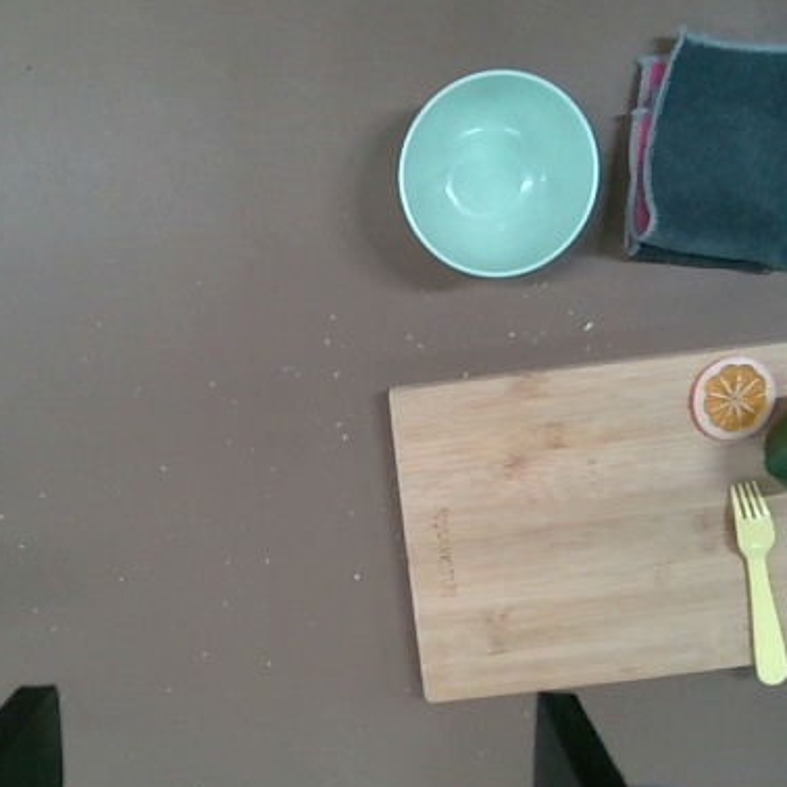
<question>Along the gripper's pointing direction, would the cutting board at (565, 492) lie beyond a 0.67 metres advance?</question>
<answer>No.</answer>
<question>To center the gripper on the cutting board at (565, 492), go left or right?</question>
<answer>Right.</answer>
